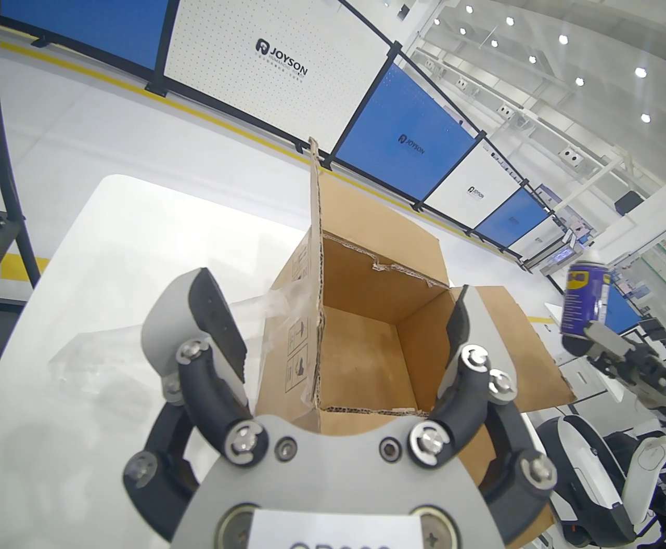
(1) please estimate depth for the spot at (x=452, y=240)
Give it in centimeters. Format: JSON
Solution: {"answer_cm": 345.3}
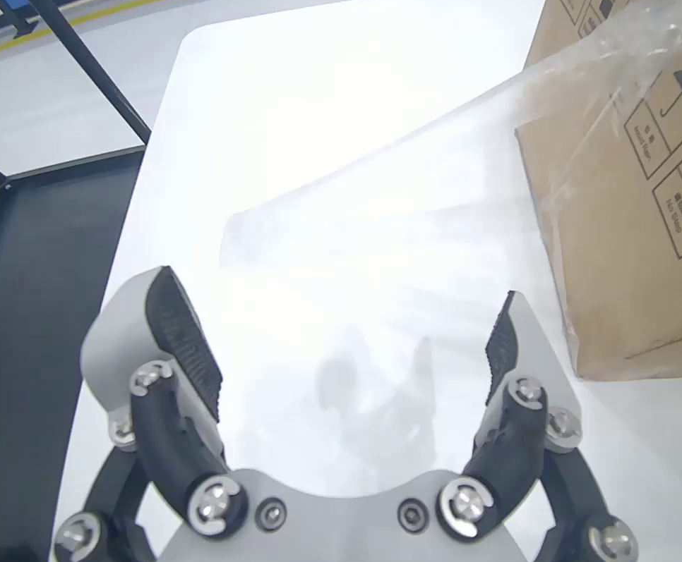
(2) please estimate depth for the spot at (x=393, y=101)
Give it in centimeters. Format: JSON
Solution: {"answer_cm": 32.7}
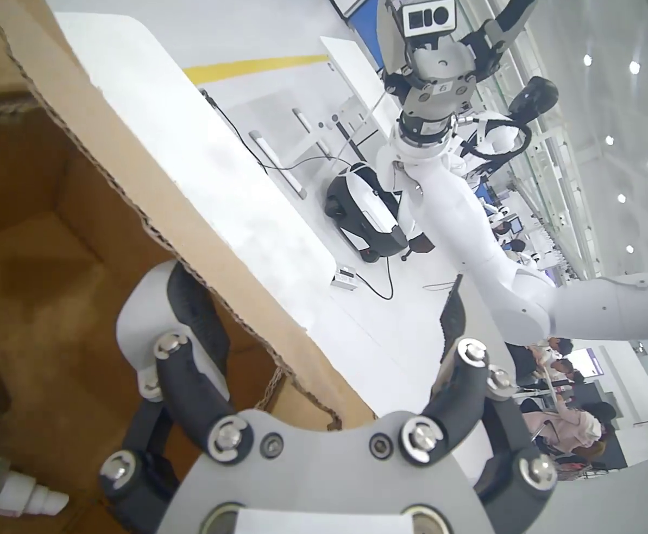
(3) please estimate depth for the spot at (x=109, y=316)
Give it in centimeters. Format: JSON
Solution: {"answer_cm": 24.5}
